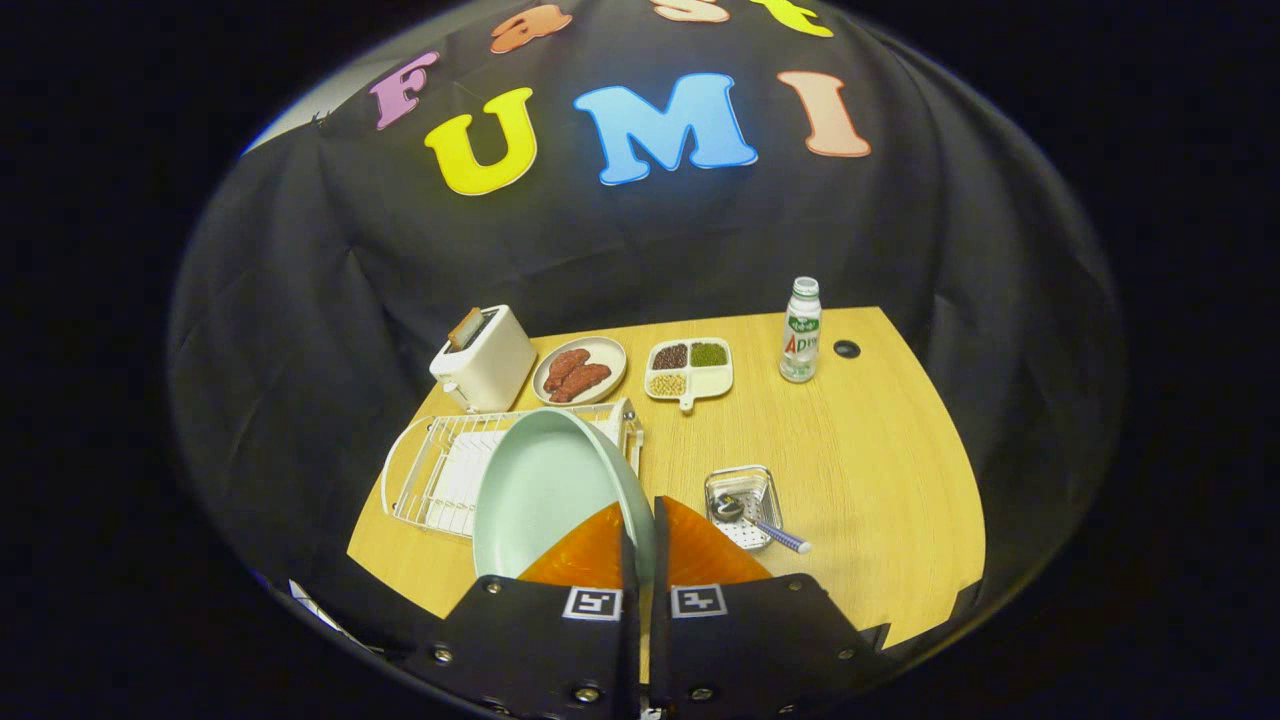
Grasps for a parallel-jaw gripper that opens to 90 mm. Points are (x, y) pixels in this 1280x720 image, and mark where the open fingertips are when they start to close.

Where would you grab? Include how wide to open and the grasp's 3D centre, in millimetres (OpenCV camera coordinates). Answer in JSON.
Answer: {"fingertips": [[784, 300], [825, 303]], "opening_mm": 61, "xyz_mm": [221, -117, 421]}

